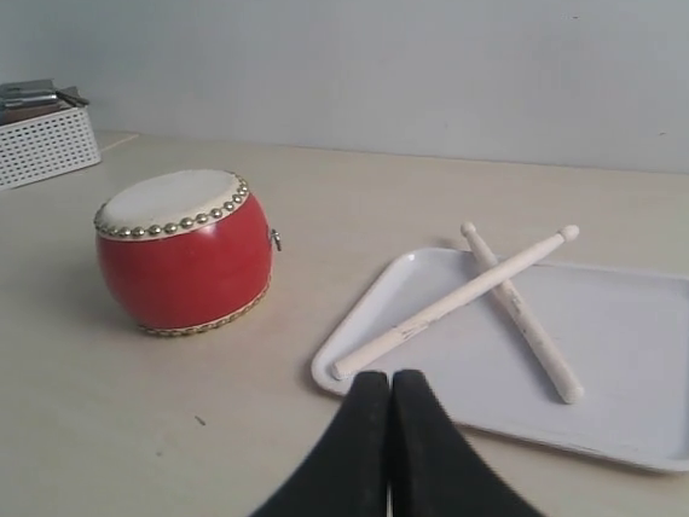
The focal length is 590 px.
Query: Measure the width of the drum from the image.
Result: About 0.132 m
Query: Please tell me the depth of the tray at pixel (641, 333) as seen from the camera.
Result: About 0.424 m
